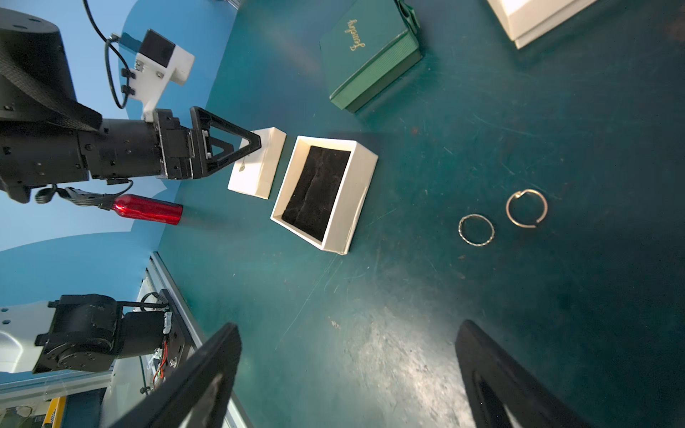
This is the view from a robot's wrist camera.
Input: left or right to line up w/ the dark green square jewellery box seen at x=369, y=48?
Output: right
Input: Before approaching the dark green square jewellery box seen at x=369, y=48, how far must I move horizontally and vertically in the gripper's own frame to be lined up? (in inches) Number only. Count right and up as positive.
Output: [0.7, 4.3]
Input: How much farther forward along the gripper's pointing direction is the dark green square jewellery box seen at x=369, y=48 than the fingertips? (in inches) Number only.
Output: 7.0
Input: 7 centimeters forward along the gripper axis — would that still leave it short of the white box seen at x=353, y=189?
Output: yes
